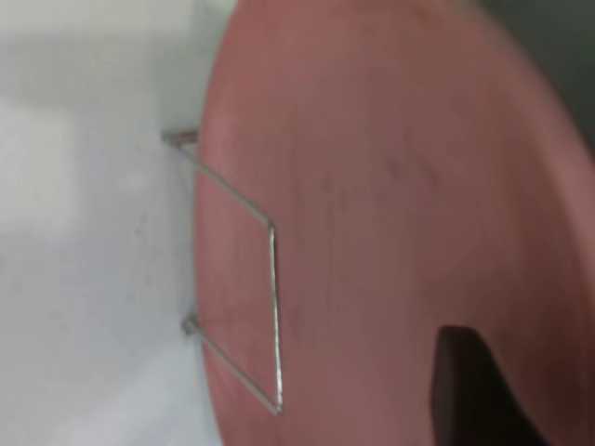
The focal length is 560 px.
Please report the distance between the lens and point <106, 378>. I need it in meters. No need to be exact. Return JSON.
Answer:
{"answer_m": 0.25}
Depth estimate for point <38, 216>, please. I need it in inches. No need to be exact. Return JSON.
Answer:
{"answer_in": 9}
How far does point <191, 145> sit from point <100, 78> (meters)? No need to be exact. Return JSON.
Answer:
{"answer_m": 0.04}
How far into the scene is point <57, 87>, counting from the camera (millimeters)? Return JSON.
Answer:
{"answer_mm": 220}
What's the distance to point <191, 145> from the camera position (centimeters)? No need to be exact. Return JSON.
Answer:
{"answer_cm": 25}
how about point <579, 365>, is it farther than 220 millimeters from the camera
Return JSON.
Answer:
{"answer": false}
